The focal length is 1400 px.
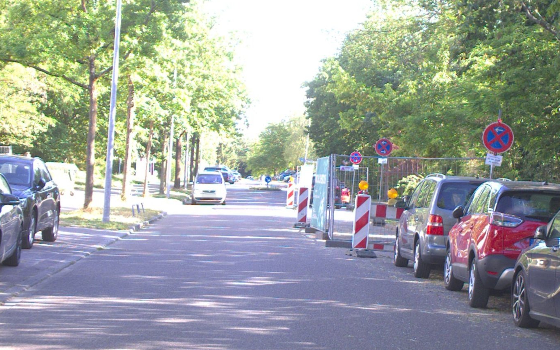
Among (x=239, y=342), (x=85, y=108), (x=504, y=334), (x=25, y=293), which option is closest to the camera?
(x=239, y=342)

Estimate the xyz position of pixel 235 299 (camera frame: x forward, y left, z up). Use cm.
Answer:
(1676, 54, -149)

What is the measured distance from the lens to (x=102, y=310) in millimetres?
15230

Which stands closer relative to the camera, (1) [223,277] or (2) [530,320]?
(2) [530,320]

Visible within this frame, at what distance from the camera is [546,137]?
2970 cm

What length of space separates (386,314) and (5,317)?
13.8 feet

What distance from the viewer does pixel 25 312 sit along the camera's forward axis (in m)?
14.9

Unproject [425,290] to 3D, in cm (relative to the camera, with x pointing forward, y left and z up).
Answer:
(1933, -201, -159)

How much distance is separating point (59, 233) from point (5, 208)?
28.6 ft

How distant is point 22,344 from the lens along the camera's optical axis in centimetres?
1227

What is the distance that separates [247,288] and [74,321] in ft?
15.0

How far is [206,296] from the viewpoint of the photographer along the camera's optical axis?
17.3m

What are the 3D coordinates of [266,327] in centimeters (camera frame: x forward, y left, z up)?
(1383, 14, -150)

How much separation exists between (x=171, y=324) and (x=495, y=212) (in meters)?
5.33

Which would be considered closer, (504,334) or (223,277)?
(504,334)

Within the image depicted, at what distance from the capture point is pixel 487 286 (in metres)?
16.9

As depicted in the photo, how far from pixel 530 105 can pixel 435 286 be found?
25.6ft

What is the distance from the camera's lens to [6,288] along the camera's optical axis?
17015 millimetres

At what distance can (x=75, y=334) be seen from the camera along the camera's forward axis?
1309cm

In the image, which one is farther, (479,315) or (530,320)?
(479,315)

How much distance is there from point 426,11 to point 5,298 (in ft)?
105

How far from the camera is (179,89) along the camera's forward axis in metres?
64.9

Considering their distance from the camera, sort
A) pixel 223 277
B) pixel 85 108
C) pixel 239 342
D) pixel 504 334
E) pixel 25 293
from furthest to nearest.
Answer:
pixel 85 108
pixel 223 277
pixel 25 293
pixel 504 334
pixel 239 342
